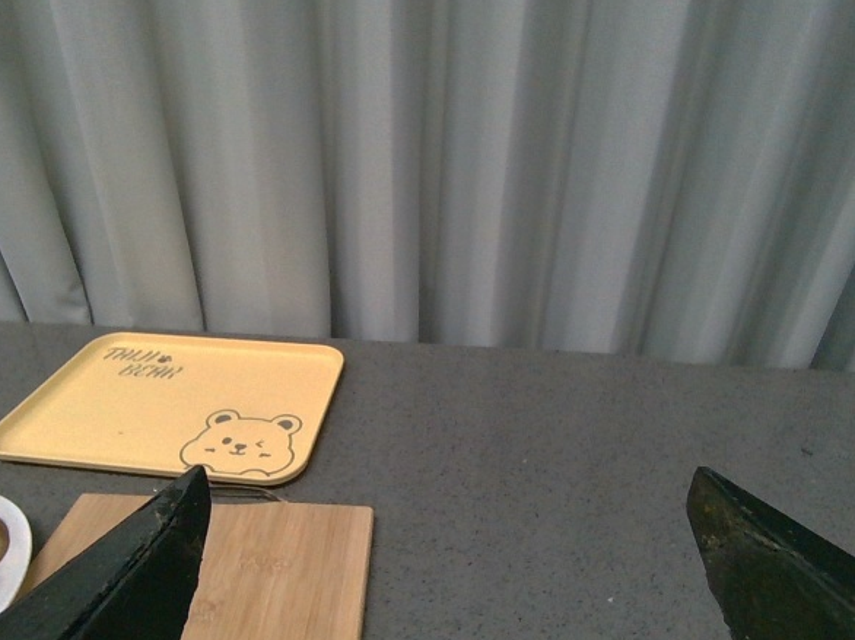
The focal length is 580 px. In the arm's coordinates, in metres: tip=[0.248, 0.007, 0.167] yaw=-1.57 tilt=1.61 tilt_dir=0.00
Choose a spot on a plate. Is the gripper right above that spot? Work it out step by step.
Plate: at (3, 580)
Spot straight below the gripper: below the image
Offset right in the image ≈ -0.276 m
Offset up in the image ≈ 0.194 m
Image right, in the arm's axes = (cos(yaw), sin(yaw)) = (cos(-1.57), sin(-1.57)) = (0.001, -1.000)
Image up, in the arm's axes = (-sin(yaw), cos(yaw)) = (1.000, 0.001)
Move = offset right · image right + offset up · image up = -0.276 · (0.001, -1.000) + 0.194 · (1.000, 0.001) = (0.194, 0.276) m
New position = tip + move = (0.248, 0.007) + (0.194, 0.276) = (0.442, 0.283) m
Distance to move = √(0.194² + 0.276²) = 0.337 m
Lined up (within 0.02 m)? 0.337 ≥ 0.02, so no
